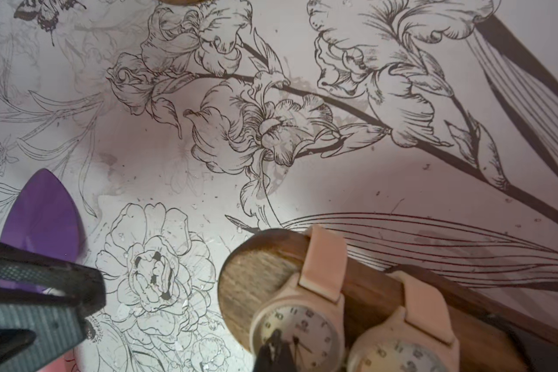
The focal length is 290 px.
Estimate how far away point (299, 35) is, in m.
0.20
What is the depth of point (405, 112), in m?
0.18
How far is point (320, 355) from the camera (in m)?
0.10
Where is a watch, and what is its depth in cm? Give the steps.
Position in the image: (403, 360)
Endpoints: (347, 364), (459, 351)
Size in the image = sqrt((459 - 347)^2 + (364 - 351)^2) = 113 px
Real size ≈ 3.2 cm
Distance = focal length * real size / size in the image = 290 * 3.2 / 113 = 8.2 cm
